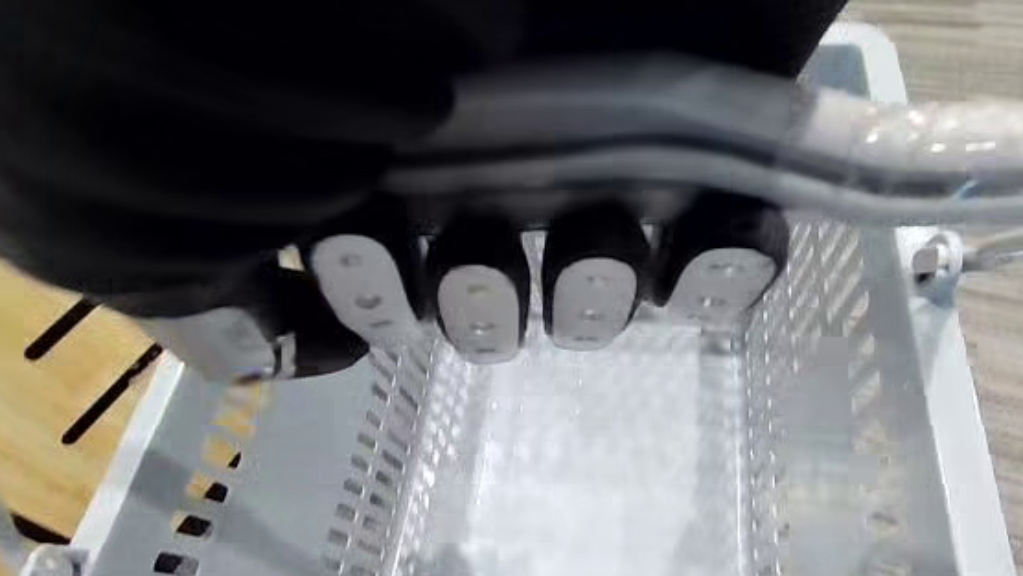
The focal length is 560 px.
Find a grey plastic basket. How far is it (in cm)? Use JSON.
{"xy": [681, 549], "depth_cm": 30.4}
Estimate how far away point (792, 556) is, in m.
0.22
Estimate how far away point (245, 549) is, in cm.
21.5
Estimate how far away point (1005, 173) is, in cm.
6.0
